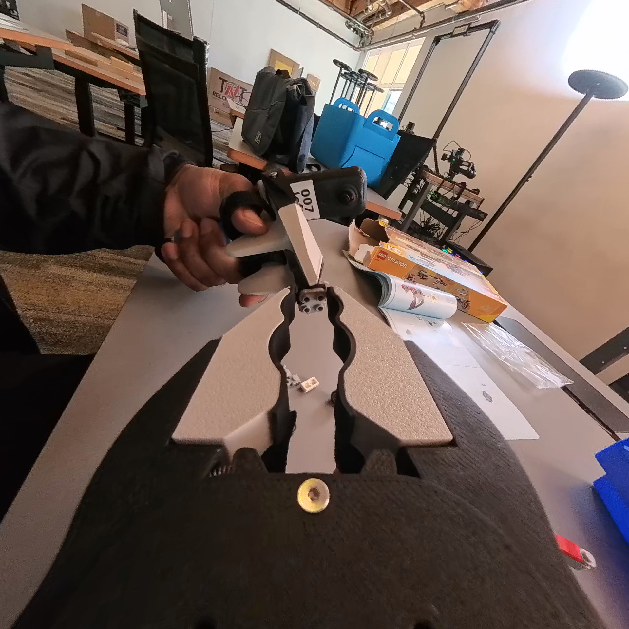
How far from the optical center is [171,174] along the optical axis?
0.230 metres

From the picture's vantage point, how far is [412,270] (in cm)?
47.5

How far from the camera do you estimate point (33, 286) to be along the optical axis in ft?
3.594

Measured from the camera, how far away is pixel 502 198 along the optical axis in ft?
9.386

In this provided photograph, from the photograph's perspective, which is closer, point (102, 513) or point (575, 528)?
point (102, 513)

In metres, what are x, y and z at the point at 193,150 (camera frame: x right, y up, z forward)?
(-0.582, 0.787, 1.270)

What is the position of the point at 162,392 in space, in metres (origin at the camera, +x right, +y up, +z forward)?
(-0.043, -0.022, 0.075)

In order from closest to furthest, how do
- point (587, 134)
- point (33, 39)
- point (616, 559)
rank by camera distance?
point (616, 559) → point (33, 39) → point (587, 134)

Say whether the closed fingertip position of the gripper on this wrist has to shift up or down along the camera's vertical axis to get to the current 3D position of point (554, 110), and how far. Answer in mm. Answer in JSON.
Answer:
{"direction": "up", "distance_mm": 1930}

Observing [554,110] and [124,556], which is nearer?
[124,556]

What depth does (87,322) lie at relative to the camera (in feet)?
3.476

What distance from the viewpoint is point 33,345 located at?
0.864ft

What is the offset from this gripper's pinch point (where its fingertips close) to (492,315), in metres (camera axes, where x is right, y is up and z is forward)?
(0.333, -0.016, 0.339)

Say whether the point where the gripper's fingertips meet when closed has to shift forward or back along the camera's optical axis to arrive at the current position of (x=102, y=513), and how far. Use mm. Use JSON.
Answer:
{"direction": "back", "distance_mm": 102}

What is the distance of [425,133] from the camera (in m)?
3.851

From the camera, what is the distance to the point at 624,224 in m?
1.980

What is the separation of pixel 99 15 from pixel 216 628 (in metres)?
7.446

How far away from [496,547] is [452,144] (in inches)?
180.81

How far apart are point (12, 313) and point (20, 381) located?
4.58 inches

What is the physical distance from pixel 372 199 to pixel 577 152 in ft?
8.257

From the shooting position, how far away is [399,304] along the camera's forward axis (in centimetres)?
37.5

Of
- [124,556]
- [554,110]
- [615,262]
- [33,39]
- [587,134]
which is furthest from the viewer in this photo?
[554,110]

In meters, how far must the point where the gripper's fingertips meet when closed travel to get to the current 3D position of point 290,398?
0.102

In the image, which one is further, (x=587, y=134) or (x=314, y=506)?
(x=587, y=134)

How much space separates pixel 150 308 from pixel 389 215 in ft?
3.670

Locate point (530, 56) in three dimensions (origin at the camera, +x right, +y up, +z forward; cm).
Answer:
(227.7, 272.6, 278.5)

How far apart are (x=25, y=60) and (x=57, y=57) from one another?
23.59 inches
